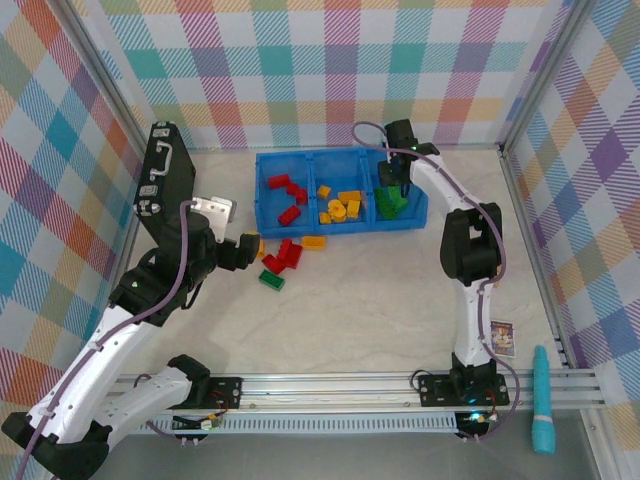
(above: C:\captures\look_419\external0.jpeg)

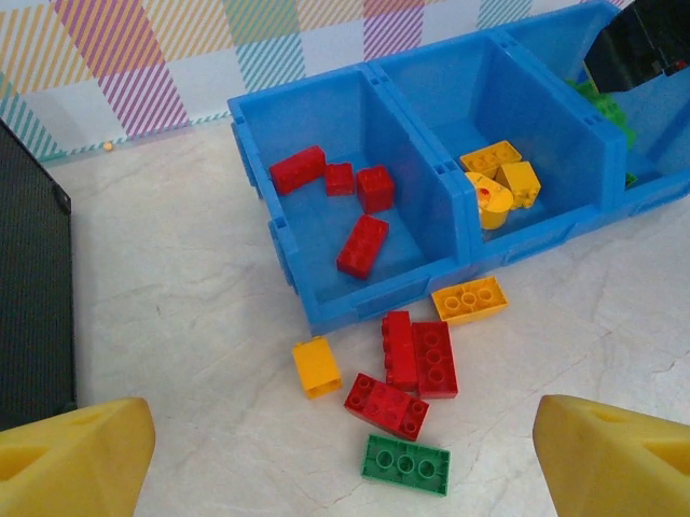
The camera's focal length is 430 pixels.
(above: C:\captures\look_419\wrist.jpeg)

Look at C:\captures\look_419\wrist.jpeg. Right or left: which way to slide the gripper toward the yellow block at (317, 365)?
Left.

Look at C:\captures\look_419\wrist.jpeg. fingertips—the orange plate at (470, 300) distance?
Around 32.6cm.

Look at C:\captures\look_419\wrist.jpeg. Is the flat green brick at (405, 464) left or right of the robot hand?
Right.

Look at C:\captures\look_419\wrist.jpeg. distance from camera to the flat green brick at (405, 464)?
Around 32.2cm.

